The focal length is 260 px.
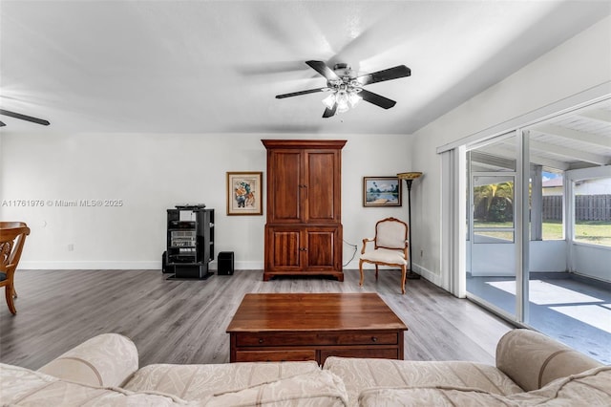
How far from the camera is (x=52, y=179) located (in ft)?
15.9

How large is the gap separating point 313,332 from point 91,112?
4.41 metres

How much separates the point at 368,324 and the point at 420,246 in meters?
3.28

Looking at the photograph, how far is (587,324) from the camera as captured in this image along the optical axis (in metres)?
2.42

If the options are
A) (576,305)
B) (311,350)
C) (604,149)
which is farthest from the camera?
(576,305)

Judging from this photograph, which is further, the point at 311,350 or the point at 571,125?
the point at 571,125

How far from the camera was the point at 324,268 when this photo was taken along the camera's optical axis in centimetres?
424

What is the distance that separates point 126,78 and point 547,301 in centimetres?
507

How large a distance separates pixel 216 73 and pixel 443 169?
11.0ft

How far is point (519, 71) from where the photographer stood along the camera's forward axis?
2447mm

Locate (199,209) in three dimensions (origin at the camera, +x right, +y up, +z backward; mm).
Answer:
(-1868, -109, -4488)

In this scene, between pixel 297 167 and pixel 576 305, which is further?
pixel 297 167

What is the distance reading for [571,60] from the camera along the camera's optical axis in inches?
78.6

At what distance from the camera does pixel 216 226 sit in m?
4.87

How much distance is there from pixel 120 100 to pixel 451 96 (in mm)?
4196

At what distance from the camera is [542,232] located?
2.63 meters

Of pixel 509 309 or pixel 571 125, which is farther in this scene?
pixel 509 309

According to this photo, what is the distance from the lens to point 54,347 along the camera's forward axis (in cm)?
225

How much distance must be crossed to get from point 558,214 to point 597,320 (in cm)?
102

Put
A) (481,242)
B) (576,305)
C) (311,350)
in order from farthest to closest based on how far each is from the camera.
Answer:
(481,242)
(576,305)
(311,350)

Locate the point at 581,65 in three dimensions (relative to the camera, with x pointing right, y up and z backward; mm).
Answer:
(2085, 1041, -1930)

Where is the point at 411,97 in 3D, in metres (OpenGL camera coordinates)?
(1.33, 1.32, -3.20)

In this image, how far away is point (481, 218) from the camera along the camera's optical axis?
3602 mm
